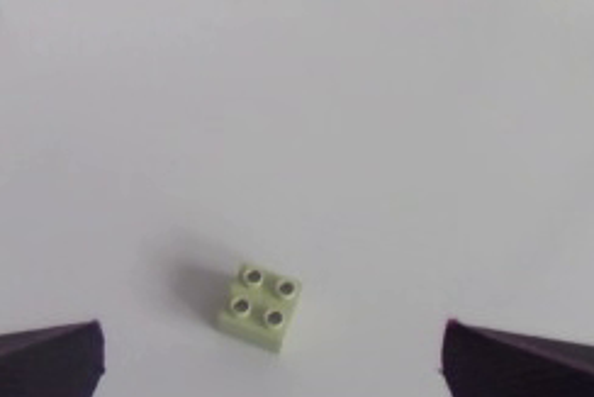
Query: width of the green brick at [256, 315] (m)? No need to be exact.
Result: 0.03 metres
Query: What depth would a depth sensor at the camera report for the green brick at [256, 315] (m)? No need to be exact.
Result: 0.25 metres
